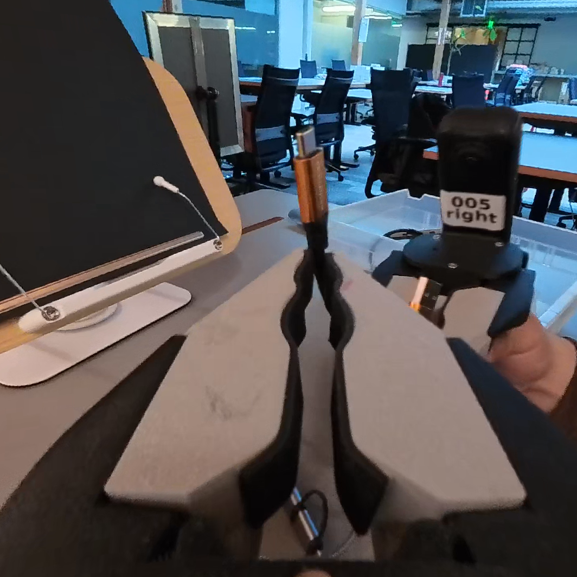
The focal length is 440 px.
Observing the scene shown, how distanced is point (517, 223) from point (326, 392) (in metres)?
0.37

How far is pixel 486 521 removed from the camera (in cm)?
5.9

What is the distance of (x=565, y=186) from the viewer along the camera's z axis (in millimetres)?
1560

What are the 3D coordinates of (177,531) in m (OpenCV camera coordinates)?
(-0.015, 0.034, 0.061)

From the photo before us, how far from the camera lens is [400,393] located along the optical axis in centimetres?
7.9

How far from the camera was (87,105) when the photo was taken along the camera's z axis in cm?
44.1

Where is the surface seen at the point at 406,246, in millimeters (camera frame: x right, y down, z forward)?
(79, -28, 282)

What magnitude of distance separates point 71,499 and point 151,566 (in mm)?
19

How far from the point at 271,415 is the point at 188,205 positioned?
0.45 metres

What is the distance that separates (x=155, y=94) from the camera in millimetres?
505

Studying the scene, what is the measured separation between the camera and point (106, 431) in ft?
0.25

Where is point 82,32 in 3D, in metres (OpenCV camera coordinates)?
(-0.207, -0.261, 0.465)

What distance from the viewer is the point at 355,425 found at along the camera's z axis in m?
0.07

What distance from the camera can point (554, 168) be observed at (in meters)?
1.56

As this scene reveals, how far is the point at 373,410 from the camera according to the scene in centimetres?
7.7
